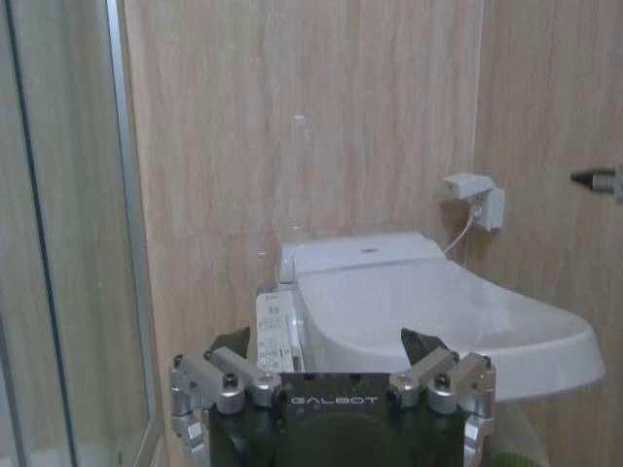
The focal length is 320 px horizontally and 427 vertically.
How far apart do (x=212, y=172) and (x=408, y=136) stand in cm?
61.3

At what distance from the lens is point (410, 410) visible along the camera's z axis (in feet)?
0.42

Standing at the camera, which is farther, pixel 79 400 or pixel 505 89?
pixel 505 89

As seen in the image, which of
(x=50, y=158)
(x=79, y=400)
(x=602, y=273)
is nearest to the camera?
(x=50, y=158)

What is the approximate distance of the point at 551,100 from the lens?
2.648ft

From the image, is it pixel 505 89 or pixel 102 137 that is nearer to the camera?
pixel 102 137

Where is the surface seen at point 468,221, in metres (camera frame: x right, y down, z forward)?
(0.489, -0.043, 1.017)

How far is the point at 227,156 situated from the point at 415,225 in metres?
0.63

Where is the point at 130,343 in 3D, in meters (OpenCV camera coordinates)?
(-0.518, 0.221, 0.891)

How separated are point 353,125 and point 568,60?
1.773 ft

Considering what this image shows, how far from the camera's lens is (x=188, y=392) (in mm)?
151

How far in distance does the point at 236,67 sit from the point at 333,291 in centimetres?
56.1

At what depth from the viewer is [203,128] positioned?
895 millimetres

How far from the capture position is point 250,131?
0.92 metres

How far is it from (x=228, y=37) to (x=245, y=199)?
1.112 feet

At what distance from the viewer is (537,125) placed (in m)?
0.85

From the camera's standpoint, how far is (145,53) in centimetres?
84.1

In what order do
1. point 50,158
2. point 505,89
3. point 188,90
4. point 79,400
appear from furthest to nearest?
point 505,89 → point 188,90 → point 79,400 → point 50,158

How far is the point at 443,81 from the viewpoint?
102.1cm

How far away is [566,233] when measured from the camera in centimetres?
78.6

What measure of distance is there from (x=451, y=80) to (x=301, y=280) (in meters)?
0.73

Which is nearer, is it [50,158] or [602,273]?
[50,158]

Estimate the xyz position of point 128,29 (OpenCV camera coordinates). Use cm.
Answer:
(-48.8, -41.1, 82.8)
